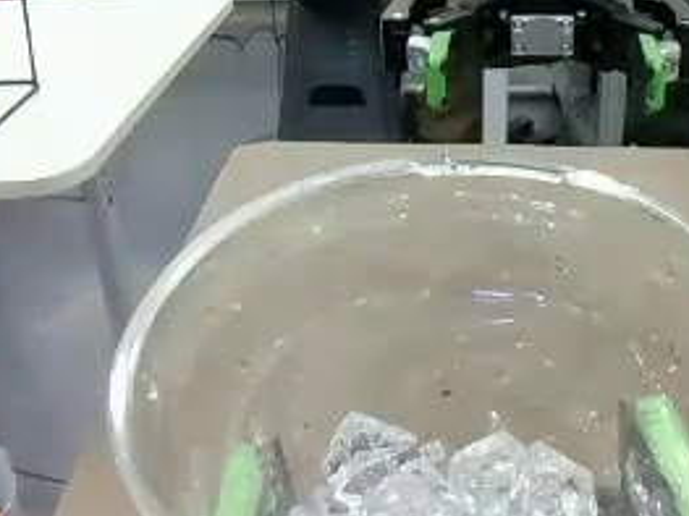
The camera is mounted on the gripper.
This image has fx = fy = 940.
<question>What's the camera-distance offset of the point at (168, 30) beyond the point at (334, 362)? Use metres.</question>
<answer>0.891 m</answer>
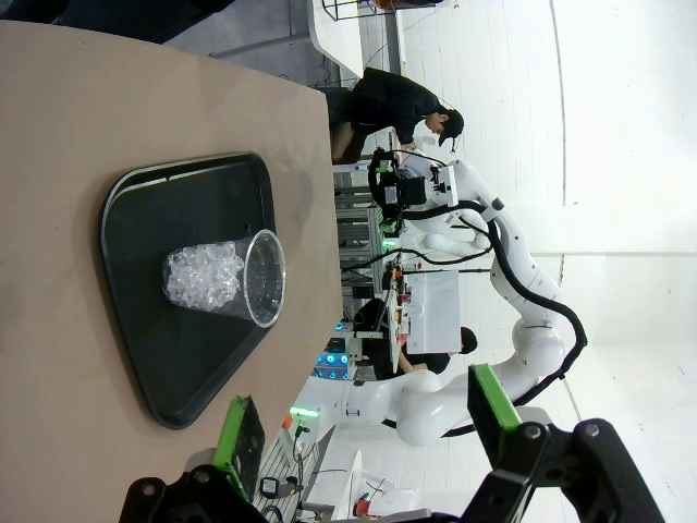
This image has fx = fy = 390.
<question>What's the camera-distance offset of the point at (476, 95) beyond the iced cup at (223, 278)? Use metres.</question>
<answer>3.133 m</answer>
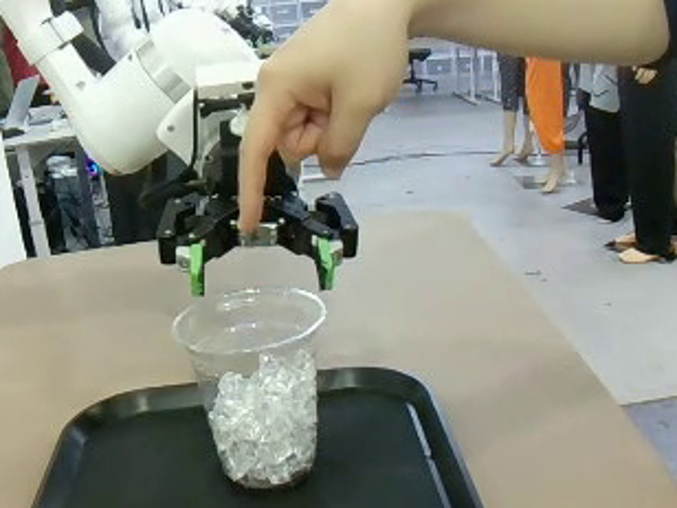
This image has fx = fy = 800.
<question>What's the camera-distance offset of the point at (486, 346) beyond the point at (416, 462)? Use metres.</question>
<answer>0.140 m</answer>
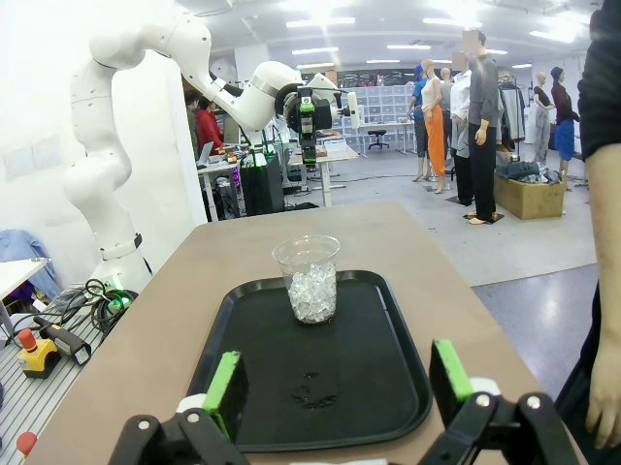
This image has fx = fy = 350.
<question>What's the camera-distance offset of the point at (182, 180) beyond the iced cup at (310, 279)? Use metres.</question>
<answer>1.438 m</answer>
